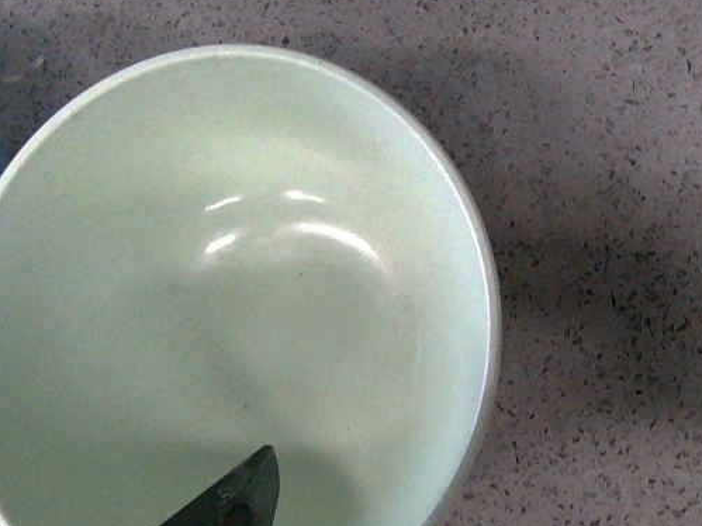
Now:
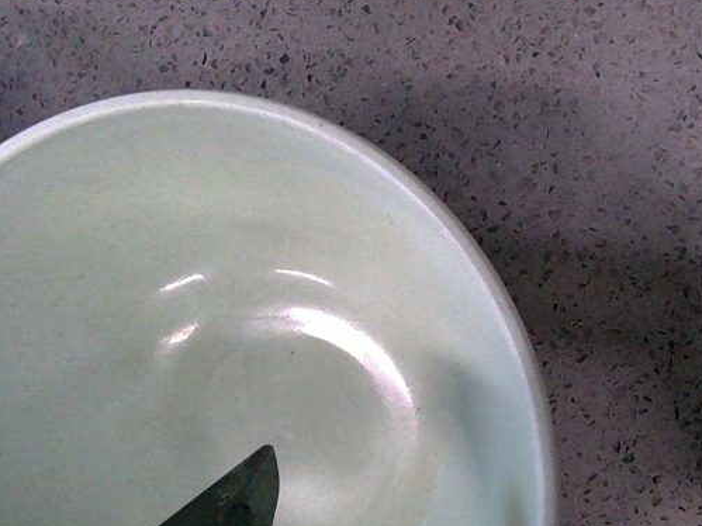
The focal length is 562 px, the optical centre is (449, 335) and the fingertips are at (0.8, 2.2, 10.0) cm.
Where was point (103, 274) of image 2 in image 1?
[151, 205]
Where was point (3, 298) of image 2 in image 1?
[70, 231]
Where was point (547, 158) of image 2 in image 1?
[501, 106]
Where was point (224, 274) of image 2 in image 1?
[247, 199]
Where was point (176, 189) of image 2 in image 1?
[211, 128]
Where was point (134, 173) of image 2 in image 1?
[177, 116]
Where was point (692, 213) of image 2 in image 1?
[618, 142]
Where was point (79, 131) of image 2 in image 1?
[136, 82]
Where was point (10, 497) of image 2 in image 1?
[76, 393]
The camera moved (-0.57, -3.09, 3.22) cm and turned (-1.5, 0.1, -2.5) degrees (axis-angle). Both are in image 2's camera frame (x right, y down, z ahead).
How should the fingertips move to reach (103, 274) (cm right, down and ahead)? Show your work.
Match in image 1: (151, 205)
Lens distortion: small
Without the rotation = (151, 205) rotated by (1.5, -0.1, 2.5) degrees = (154, 176)
Parallax in y = 176 − 274 = -98 px
Pixels from centre = 176 − 335 = -159 px
Depth = (focal length × move down − pixels from centre × move ahead) / parallax = (562 × (-3.09) − (-159) × 3.22) / (-98) = (-1736.58 − (-511.98)) / (-98) = -1224.6 / (-98) = 12.5 cm
Right of the camera = (x − centre x) × depth / focal length = (103 − 449) × 12.5 / 562 = -7.7 cm
Down from the camera = (y − centre y) × depth / focal length = (274 − 335) × 12.5 / 562 = -1.4 cm
Offset = (right, down, depth) − fingertips = (-7.7, -1.4, 12.5) − (0.8, 2.2, 10.0) = (-8.5, -3.6, 2.5) cm
Between the fingers? no
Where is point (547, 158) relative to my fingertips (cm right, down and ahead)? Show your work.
Match in image 1: (501, 106)
Lens distortion: small
Without the rotation = (501, 106) rotated by (1.5, -0.1, 2.5) degrees = (511, 91)
Parallax in y = 91 − 158 = -67 px
Pixels from centre = 91 − 335 = -244 px
Depth = (focal length × move down − pixels from centre × move ahead) / parallax = (562 × (-3.09) − (-244) × 3.22) / (-67) = (-1736.58 − (-785.68)) / (-67) = -950.9 / (-67) = 14.2 cm
Right of the camera = (x − centre x) × depth / focal length = (547 − 449) × 14.2 / 562 = 2.5 cm
Down from the camera = (y − centre y) × depth / focal length = (158 − 335) × 14.2 / 562 = -4.5 cm
Offset = (right, down, depth) − fingertips = (2.5, -4.5, 14.2) − (0.8, 2.2, 10.0) = (1.7, -6.7, 4.2) cm
Between the fingers? no
